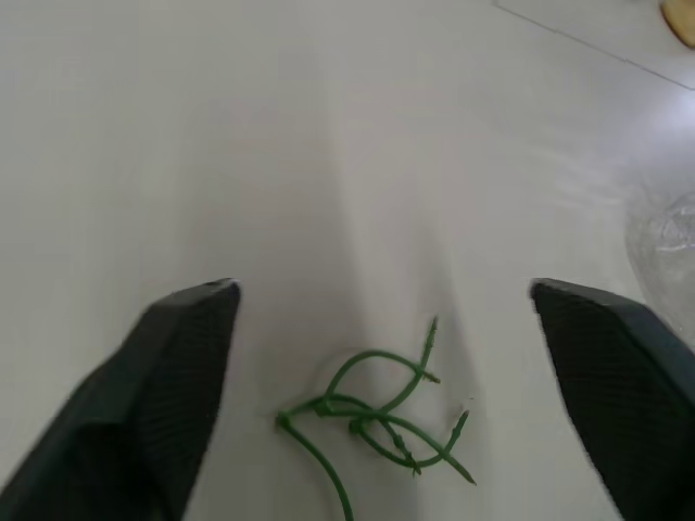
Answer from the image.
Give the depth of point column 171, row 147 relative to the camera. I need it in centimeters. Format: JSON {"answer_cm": 12.8}
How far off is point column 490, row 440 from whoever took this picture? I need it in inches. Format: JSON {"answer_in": 5.6}
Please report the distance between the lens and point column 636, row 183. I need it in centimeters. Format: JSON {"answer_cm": 26.6}
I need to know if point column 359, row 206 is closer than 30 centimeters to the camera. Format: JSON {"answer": true}
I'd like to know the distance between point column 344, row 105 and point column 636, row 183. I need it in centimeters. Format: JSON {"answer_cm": 20.7}
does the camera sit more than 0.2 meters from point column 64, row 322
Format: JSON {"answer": false}
